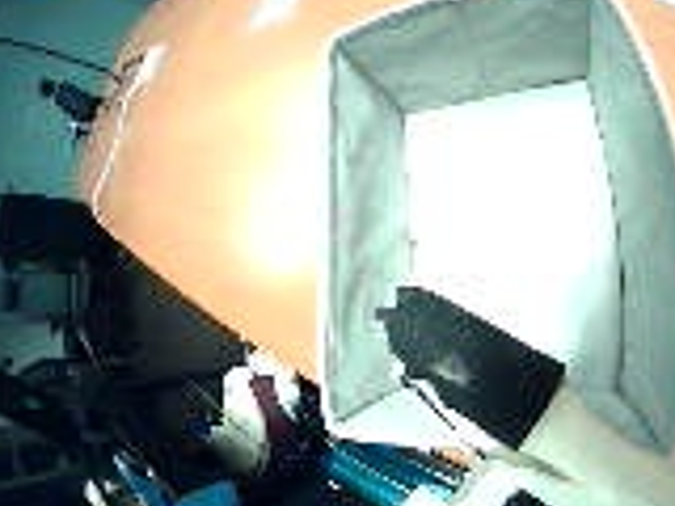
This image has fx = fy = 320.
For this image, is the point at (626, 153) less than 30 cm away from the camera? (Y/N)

Y

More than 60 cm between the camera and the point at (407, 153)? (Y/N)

N

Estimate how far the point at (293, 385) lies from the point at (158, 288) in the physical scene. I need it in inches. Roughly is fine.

86

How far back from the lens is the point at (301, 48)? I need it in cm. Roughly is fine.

56

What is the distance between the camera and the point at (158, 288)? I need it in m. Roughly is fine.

2.69

